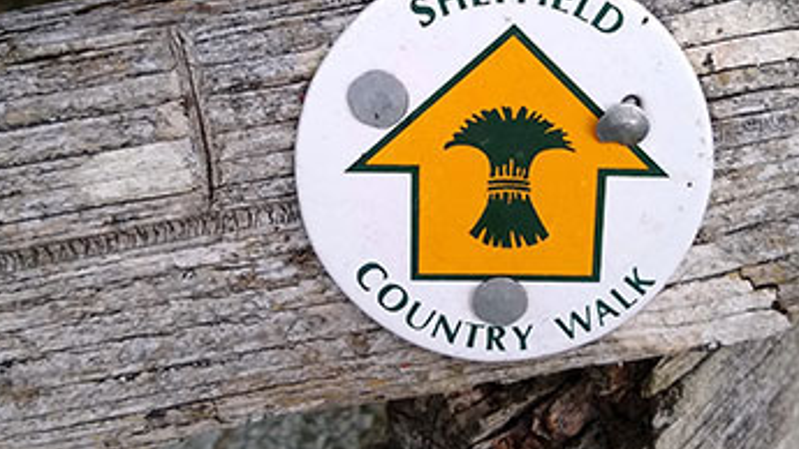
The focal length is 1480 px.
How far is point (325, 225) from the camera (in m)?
0.267
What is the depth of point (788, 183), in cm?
27.8
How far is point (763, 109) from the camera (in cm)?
27.2
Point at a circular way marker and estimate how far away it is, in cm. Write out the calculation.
Location: (503, 158)
Opposite edges: (299, 204), (702, 107)
Apparent span = √((702 − 299)² + (204 − 107)²) = 415 px
True span ≈ 7.5 cm
Depth = focal length × true span / apparent span = 1480 × 7.5 / 415 = 26.7 cm
